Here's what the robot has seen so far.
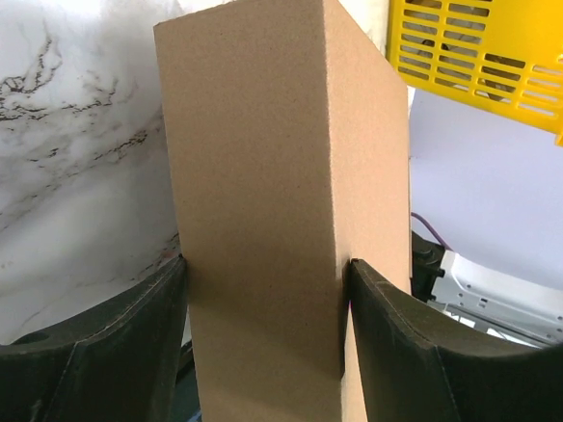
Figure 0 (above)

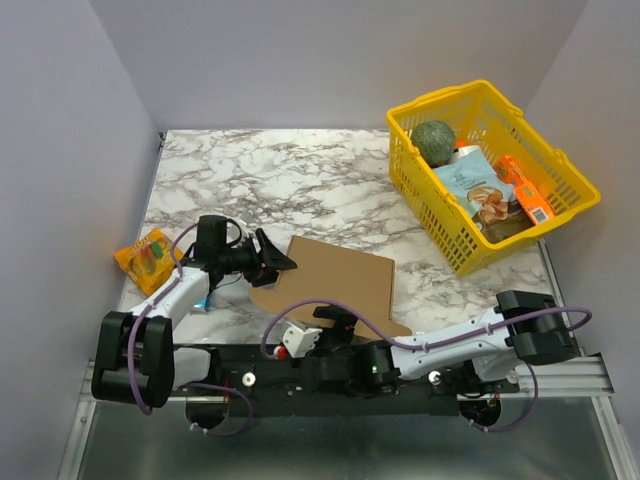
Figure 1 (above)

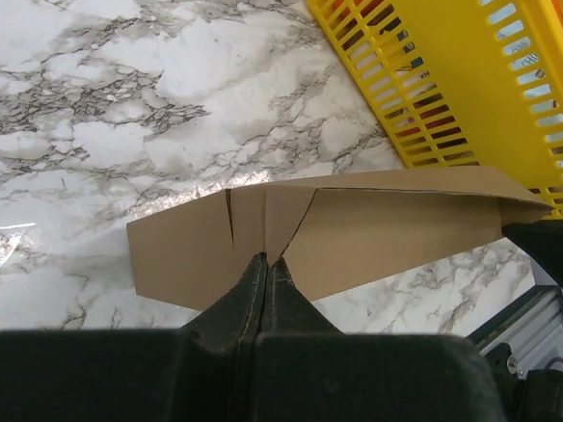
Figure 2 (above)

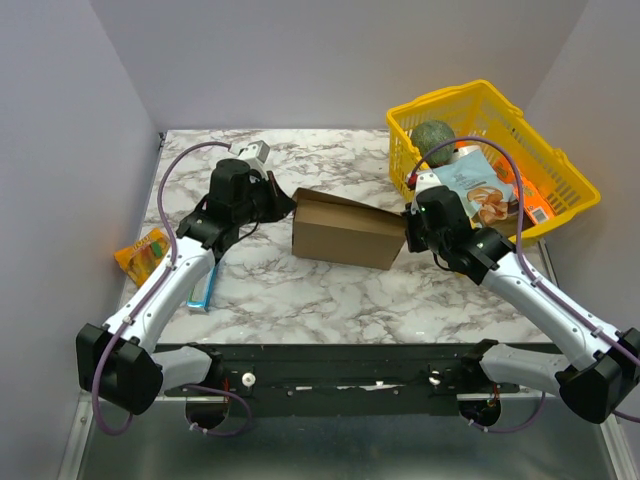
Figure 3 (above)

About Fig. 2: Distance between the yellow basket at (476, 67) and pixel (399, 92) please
9.6 cm
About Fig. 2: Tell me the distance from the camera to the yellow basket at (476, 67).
36.6 cm
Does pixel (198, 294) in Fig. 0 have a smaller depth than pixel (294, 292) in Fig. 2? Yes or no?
No
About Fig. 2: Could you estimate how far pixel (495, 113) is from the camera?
38.1 cm
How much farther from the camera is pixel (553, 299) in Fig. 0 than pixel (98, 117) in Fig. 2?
14.6 cm
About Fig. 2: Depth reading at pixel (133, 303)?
32.6 cm
